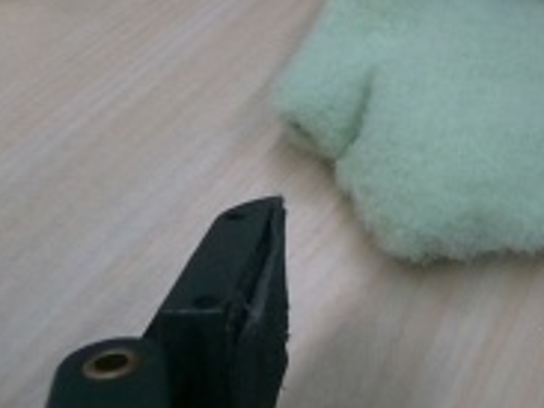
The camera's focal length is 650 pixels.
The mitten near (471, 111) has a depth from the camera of 13.5 centimetres.
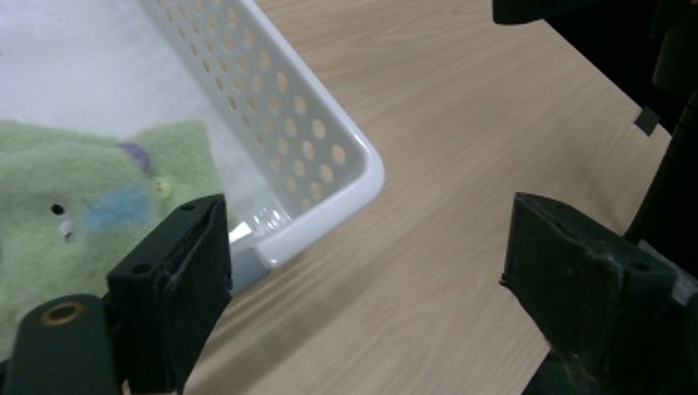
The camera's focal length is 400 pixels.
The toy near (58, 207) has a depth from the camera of 13.7 centimetres.
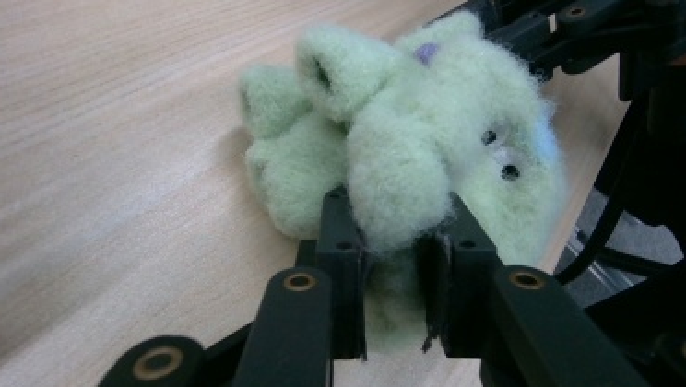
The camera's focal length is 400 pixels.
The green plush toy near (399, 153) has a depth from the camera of 7.8 centimetres.
